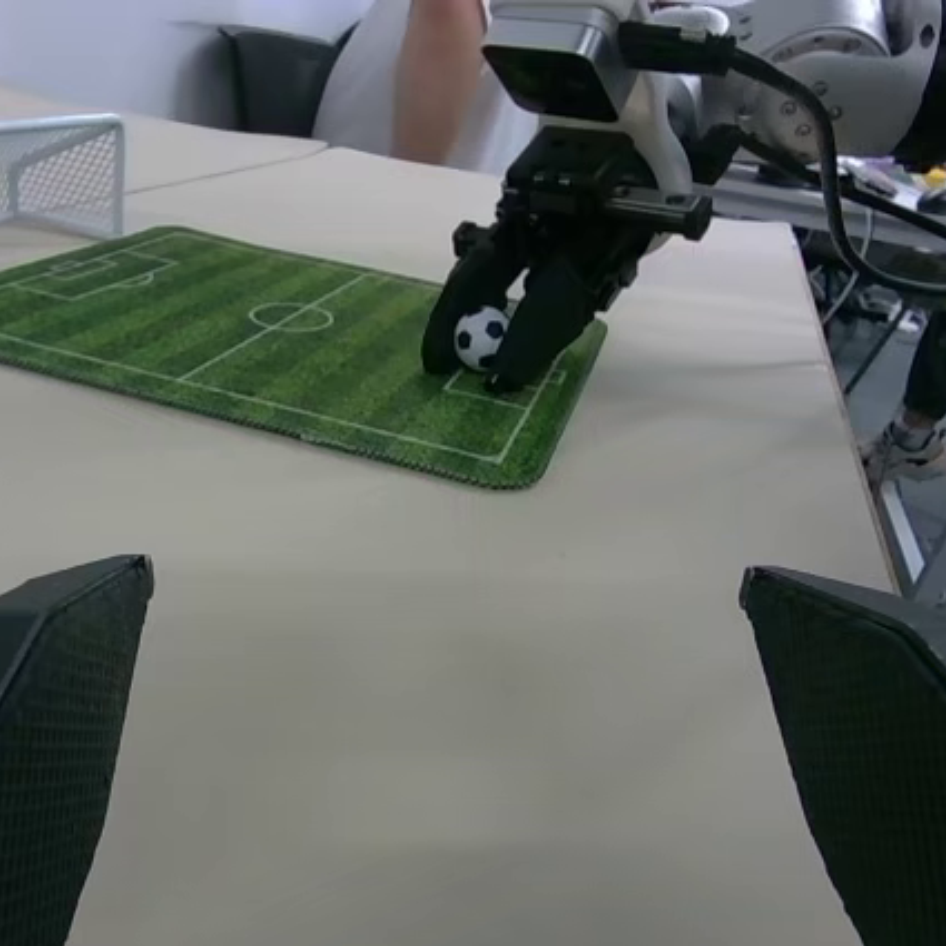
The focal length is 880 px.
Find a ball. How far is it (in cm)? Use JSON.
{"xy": [481, 337], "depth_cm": 30.4}
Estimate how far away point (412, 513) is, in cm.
22.5
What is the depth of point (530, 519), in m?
0.23
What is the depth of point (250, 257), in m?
0.41
